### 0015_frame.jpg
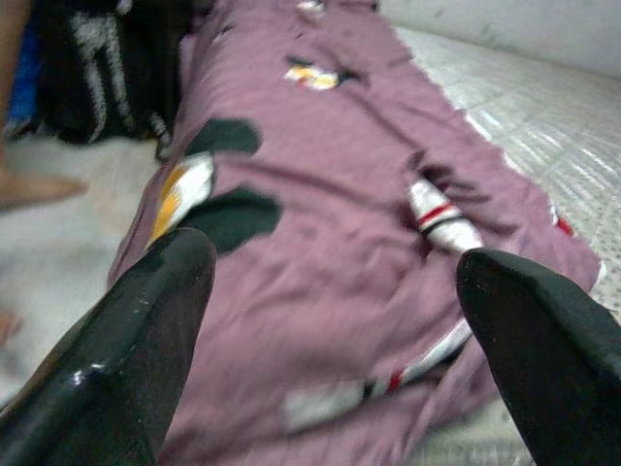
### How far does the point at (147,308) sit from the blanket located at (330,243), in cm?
22.8

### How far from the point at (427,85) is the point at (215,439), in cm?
70.3

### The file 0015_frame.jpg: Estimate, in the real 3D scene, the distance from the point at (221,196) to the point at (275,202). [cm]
4.8

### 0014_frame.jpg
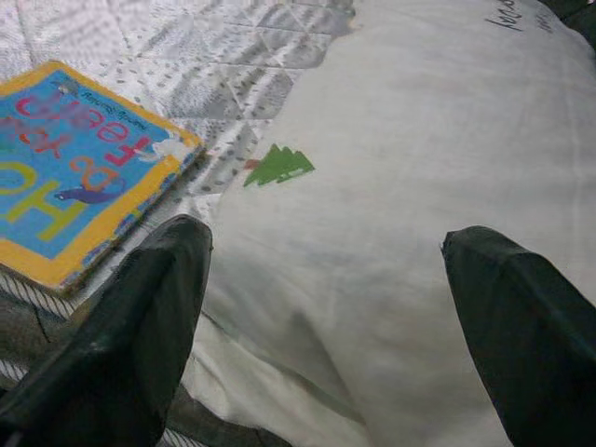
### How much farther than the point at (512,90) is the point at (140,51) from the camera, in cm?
18.5

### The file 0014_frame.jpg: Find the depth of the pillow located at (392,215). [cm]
20.0

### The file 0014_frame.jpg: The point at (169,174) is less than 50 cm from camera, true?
Yes.

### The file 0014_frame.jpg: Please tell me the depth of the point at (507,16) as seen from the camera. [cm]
36.3

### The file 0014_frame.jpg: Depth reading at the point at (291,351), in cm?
21.5

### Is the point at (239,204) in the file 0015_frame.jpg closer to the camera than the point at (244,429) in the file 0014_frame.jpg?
No.

